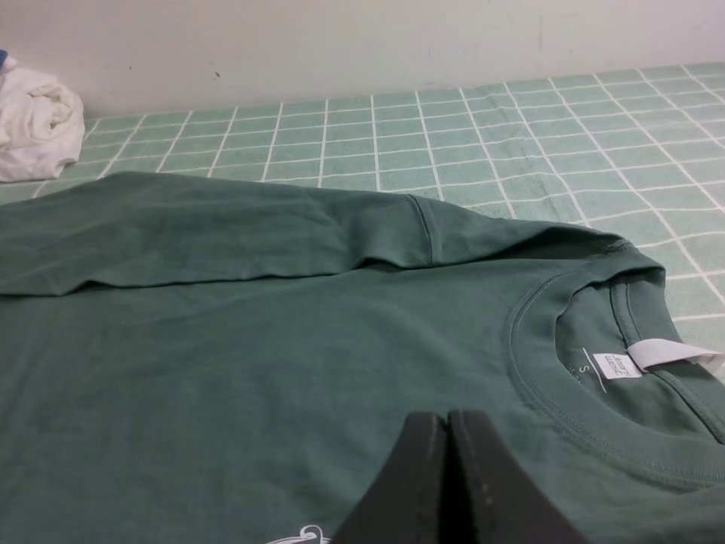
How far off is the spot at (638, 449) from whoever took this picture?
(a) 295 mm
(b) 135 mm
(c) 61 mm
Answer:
a
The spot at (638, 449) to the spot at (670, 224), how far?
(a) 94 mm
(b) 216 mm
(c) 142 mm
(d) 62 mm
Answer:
b
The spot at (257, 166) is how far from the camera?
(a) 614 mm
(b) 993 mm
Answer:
a
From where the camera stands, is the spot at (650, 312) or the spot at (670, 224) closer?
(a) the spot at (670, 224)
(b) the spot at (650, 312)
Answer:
b
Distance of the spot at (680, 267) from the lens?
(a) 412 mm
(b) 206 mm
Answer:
a
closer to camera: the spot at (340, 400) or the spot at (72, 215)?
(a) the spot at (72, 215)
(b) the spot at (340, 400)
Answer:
b
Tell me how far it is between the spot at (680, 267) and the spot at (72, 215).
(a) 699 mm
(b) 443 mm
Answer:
b
